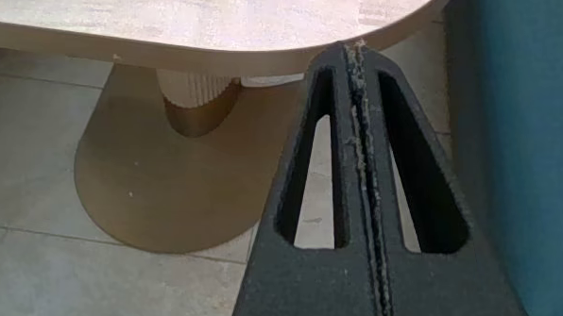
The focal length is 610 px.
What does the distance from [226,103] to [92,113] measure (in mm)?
269

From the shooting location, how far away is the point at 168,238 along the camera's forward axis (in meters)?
1.071

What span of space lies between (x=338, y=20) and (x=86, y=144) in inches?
36.56

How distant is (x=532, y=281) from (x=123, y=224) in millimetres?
704

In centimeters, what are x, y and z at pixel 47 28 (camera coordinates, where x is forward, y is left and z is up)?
(31.9, 12.3, 6.8)

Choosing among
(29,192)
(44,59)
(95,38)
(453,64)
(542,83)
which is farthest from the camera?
(44,59)

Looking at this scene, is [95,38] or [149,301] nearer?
[95,38]

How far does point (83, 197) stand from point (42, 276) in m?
0.148

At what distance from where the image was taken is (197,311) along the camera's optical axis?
101.8cm

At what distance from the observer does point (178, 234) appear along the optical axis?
1.076m

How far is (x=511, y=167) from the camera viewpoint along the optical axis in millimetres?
678

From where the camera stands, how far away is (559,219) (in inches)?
24.37

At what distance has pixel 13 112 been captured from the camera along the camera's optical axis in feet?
4.003

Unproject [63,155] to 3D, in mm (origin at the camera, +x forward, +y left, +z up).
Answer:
(1168, 412, 8)

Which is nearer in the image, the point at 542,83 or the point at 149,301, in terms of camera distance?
the point at 542,83

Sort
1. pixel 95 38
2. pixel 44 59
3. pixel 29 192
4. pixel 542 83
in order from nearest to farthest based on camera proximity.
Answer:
pixel 95 38, pixel 542 83, pixel 29 192, pixel 44 59

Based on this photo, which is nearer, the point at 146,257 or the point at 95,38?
the point at 95,38

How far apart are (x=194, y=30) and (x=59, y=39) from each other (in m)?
0.071

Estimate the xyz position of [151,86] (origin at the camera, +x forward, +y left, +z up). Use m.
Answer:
(1.246, 0.267, 0.148)

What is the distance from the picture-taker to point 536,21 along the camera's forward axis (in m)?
0.784

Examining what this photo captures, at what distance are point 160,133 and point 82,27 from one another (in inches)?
34.43

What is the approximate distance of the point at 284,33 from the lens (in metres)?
0.321

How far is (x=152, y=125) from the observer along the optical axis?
3.919ft
